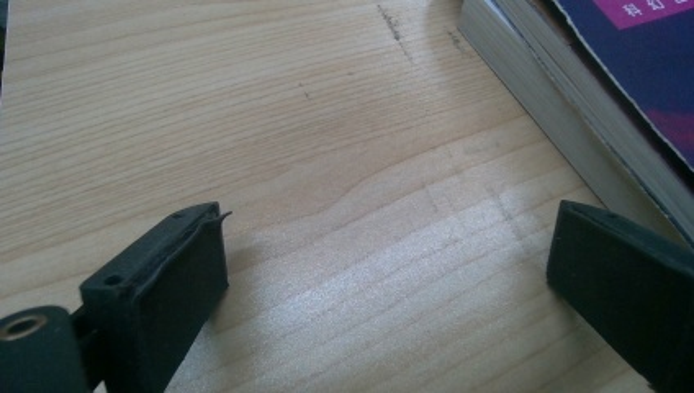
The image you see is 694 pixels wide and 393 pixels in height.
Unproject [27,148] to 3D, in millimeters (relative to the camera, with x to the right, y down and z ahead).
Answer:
(-110, -17, 121)

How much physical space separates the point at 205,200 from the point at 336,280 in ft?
0.16

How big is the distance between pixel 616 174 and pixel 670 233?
0.063 feet

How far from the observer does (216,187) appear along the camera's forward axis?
113 millimetres

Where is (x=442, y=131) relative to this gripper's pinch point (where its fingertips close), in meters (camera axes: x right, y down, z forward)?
(0.023, -0.029, 0.007)

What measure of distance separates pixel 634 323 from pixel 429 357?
44 mm

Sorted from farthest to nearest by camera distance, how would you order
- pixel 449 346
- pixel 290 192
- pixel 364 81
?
pixel 364 81 → pixel 290 192 → pixel 449 346

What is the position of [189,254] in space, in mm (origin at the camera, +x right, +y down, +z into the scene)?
(-32, 12, 71)

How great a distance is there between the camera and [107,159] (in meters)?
0.12

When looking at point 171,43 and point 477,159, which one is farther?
point 171,43

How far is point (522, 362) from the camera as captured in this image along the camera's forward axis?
8.8 cm

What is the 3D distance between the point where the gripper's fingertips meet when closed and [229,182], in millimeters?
49

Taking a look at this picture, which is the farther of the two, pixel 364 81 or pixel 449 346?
pixel 364 81

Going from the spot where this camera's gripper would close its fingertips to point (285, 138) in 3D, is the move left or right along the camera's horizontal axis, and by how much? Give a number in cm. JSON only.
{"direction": "left", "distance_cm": 3.1}

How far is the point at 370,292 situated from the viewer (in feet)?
0.32

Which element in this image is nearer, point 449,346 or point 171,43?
point 449,346

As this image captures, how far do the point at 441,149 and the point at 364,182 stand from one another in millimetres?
28

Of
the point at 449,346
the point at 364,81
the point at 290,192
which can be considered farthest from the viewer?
the point at 364,81

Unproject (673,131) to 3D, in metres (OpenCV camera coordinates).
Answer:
(0.076, -0.015, 0.083)

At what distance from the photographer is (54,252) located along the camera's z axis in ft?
0.34

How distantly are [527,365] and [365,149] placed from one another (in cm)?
7.6

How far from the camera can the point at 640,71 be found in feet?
0.30

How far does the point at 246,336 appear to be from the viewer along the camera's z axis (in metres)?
0.09

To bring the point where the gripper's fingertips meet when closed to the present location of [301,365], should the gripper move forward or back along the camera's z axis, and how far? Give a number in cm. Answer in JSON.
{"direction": "back", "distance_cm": 2.4}

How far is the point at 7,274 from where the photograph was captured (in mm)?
102

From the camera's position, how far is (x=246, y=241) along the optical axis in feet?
0.34
